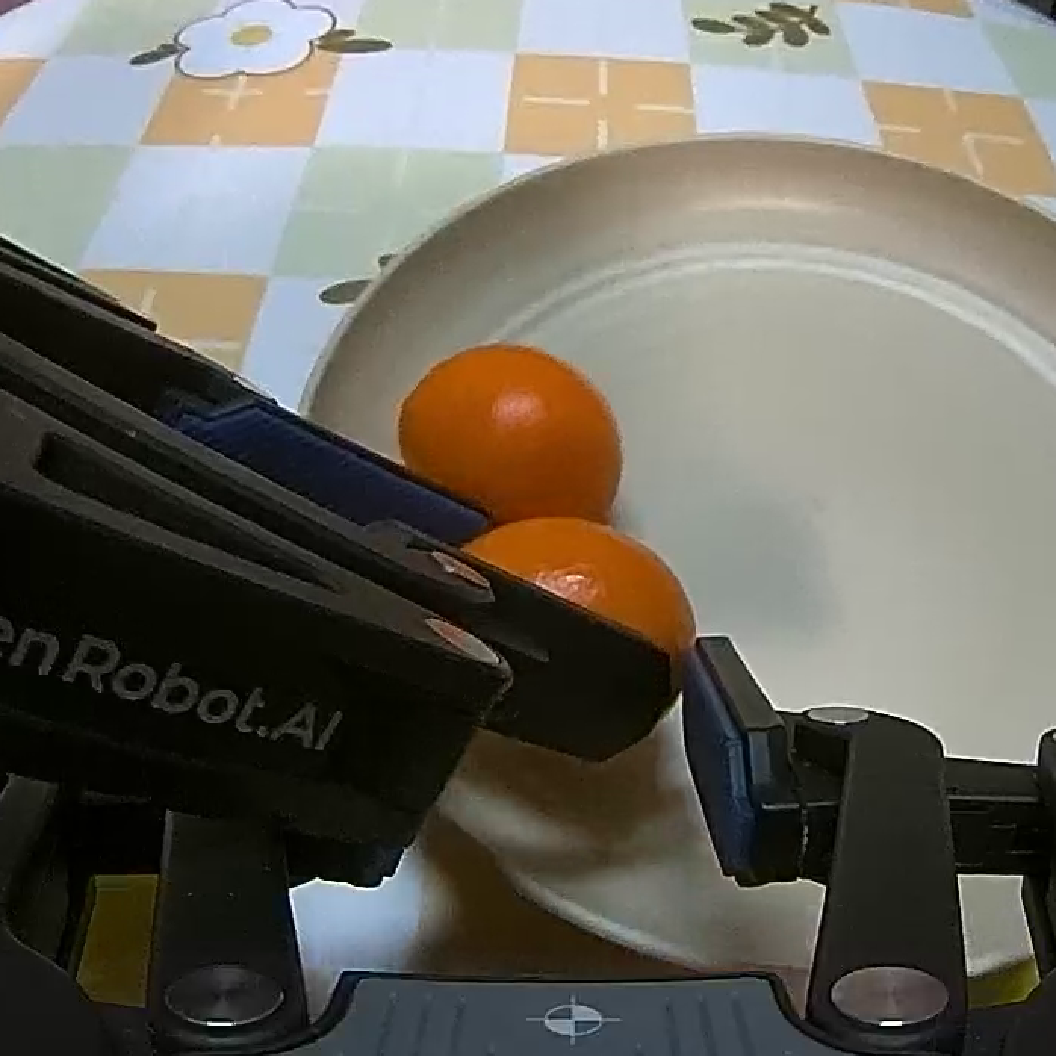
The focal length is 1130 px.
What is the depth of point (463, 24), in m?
0.362
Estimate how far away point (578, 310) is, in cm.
25.6
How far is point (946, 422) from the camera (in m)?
0.236
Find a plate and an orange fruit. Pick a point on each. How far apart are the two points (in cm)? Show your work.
Plate: at (959, 487), depth ~ 22.5 cm
Orange fruit: at (515, 431), depth ~ 19.5 cm
Gap across the image ~ 9.2 cm
Depth gap = 22.5 - 19.5 = 3.0 cm
Straight-line distance = sqrt(gap across the image**2 + depth gap**2) = sqrt(9.2**2 + 3.0**2) = 9.7 cm
